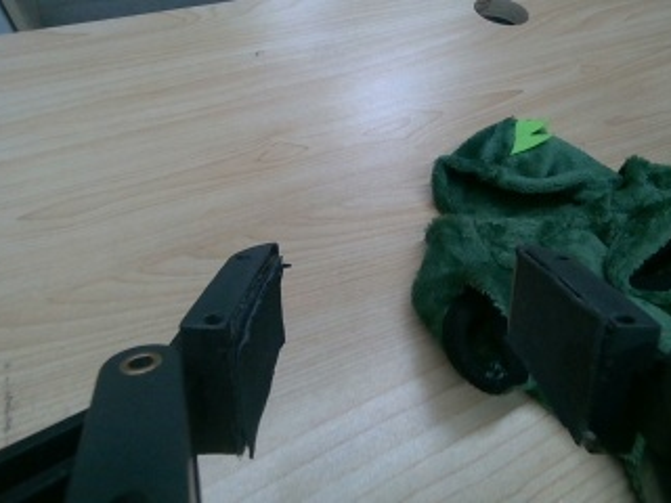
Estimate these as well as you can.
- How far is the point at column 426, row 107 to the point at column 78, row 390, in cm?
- 25.8 cm.
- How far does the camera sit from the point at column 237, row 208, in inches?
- 9.7 in.
